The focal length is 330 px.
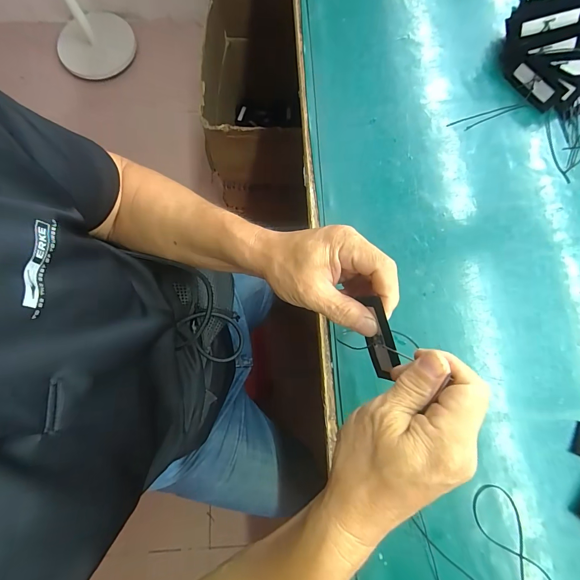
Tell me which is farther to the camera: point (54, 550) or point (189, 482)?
point (189, 482)

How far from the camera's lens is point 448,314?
368 mm

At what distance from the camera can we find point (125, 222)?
0.35 meters

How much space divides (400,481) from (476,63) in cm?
51.9

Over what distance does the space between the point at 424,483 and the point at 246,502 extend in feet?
1.50

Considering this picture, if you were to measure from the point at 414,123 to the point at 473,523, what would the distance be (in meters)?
0.45

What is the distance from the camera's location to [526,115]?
0.42 meters

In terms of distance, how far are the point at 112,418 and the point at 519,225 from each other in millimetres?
465

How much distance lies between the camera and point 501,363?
0.36 meters

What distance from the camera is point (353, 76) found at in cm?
42.5

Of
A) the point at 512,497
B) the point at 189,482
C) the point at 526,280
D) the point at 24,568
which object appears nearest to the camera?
the point at 24,568

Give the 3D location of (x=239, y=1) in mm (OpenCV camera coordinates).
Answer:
(-135, -769, 884)

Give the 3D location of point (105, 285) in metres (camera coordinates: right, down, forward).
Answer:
(-0.150, -0.004, 0.270)

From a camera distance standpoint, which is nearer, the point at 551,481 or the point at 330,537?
the point at 330,537

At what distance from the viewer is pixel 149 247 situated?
0.35 meters

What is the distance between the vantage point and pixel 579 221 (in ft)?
1.30

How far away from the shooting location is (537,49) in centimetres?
40.4

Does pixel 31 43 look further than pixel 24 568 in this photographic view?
Yes

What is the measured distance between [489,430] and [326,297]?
0.795 feet

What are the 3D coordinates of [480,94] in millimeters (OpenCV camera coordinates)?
(249, -255, 434)

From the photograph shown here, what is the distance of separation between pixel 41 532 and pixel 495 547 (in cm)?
38.2

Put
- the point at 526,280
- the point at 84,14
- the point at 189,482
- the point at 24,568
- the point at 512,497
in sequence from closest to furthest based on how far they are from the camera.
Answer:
1. the point at 24,568
2. the point at 512,497
3. the point at 526,280
4. the point at 189,482
5. the point at 84,14

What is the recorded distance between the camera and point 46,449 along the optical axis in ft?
0.66
